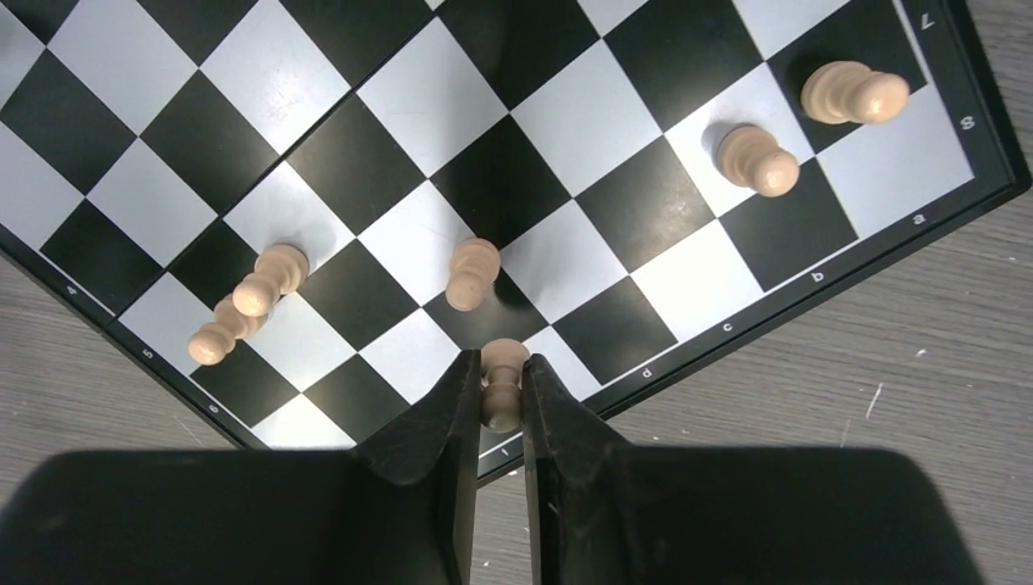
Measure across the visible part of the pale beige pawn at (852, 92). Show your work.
Actual span ≈ 2.6 cm
Edge pixels: (802, 92), (909, 92)
Span in pixels = 909 - 802 = 107 px
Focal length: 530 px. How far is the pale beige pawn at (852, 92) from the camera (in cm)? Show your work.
Depth = focal length × actual span / span in pixels = 530 × 2.6 / 107 = 12.9 cm
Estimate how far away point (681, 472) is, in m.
0.03
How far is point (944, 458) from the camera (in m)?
0.22
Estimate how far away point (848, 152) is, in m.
0.15
